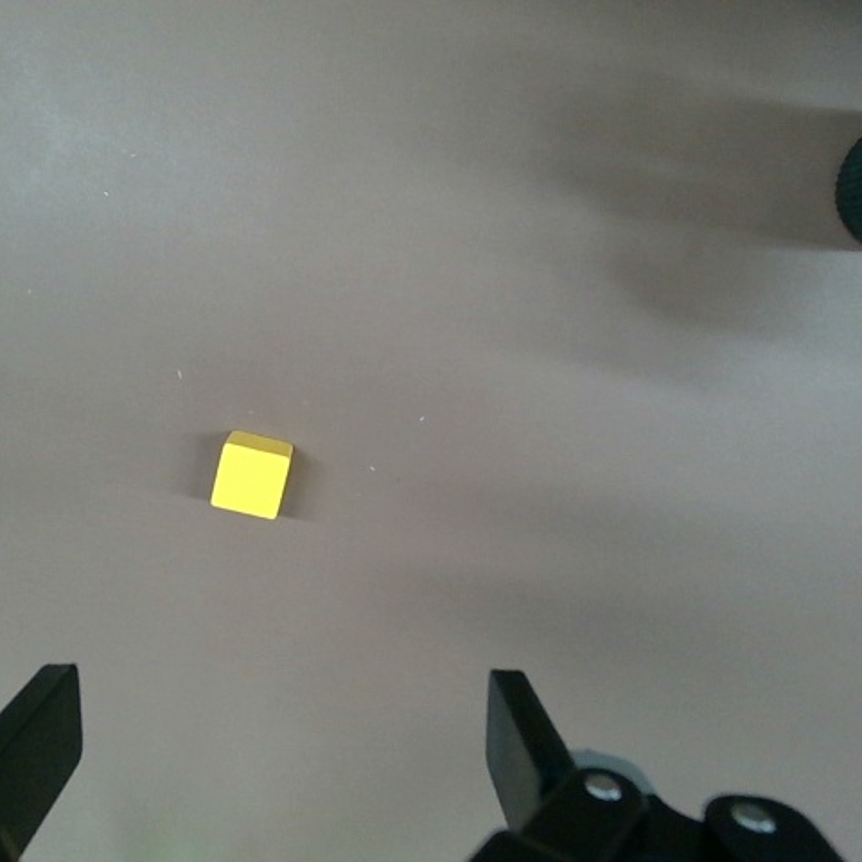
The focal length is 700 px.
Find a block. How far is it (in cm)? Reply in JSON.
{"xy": [252, 474], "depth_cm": 50.8}
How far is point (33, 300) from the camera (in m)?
0.532
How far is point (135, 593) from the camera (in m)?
0.581
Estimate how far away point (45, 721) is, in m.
0.132
